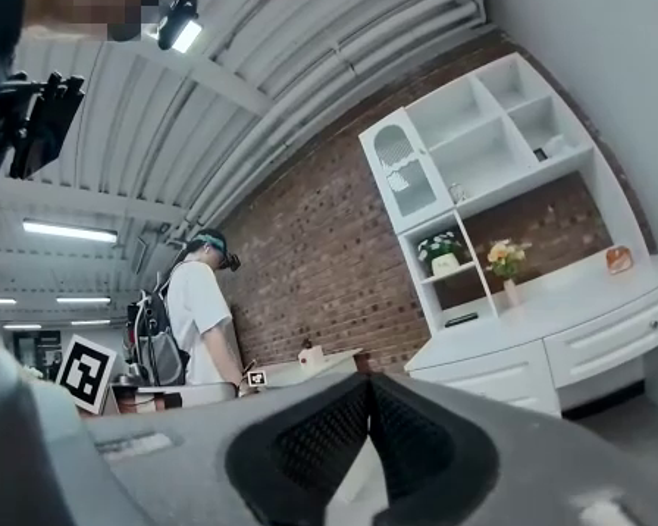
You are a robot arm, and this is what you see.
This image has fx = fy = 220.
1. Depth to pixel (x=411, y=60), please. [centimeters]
127 centimeters from the camera.
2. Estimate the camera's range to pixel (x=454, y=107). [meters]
That's 0.98 meters.
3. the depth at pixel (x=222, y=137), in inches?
It's about 80 inches away.
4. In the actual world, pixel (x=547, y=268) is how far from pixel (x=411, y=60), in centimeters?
The distance is about 176 centimeters.
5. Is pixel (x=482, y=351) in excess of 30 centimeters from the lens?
Yes.
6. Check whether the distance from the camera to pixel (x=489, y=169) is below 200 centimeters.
Yes.
